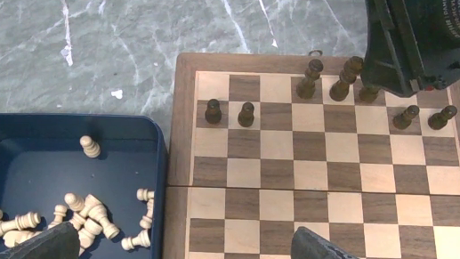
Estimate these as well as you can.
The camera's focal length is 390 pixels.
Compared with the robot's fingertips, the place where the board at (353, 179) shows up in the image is higher.
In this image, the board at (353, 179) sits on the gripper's right.
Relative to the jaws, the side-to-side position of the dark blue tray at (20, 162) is 18 cm to the left.
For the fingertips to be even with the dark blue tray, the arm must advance 18 cm.
